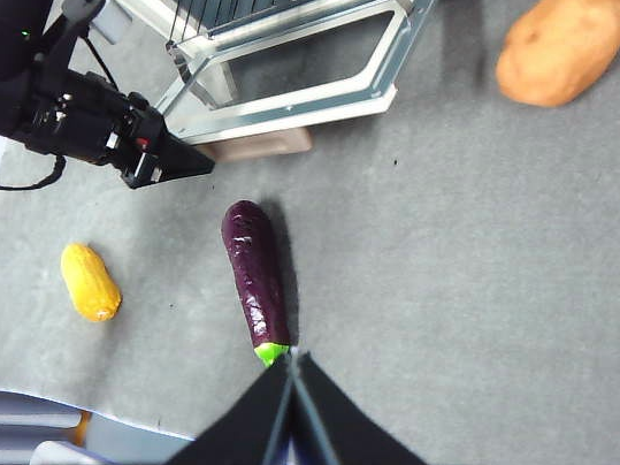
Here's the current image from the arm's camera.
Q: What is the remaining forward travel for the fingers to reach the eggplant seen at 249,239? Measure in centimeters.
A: 32.3 cm
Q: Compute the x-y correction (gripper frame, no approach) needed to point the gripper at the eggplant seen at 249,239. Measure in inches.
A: 1.7 in left, 2.9 in down
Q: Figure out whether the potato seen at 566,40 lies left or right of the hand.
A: Right
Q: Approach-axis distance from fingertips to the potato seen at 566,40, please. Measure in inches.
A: 9.4 in
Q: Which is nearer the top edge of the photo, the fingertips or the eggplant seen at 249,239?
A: The eggplant seen at 249,239
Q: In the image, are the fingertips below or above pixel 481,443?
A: Above
